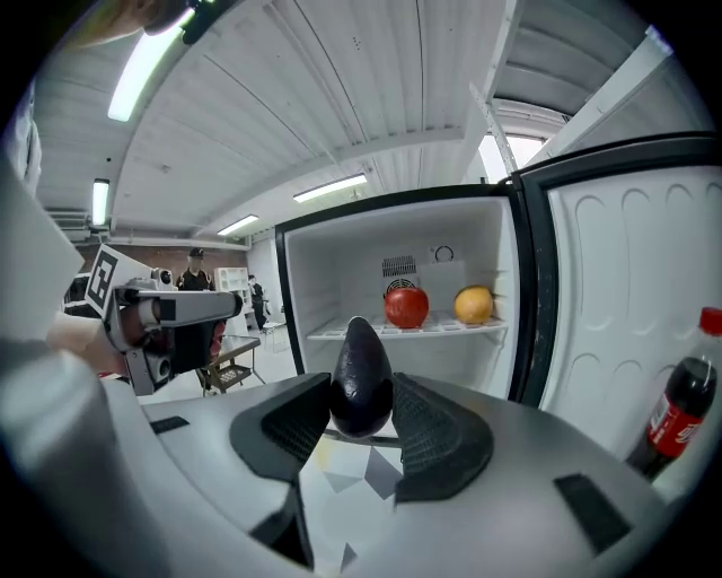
The surface at (353,285) appears at a camera distance of 0.48 meters.
The extra depth of the surface at (486,168) over the surface at (487,323) is 2.49 meters.
The surface at (251,148) appears at a camera distance of 1.52 meters.
Comparing the surface at (239,207) with the surface at (274,172), the nearer to the camera is the surface at (274,172).
From where the picture was taken, the surface at (212,370) is about 1.10 meters away.
